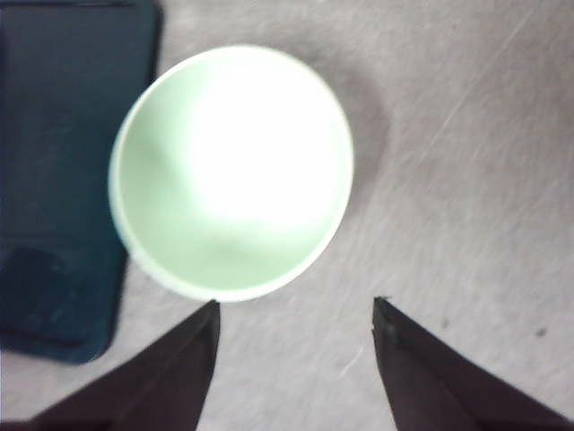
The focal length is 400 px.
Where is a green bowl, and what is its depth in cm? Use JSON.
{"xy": [231, 165], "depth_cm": 27.9}
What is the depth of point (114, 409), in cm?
7.0
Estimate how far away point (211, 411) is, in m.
0.265
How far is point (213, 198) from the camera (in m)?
0.279
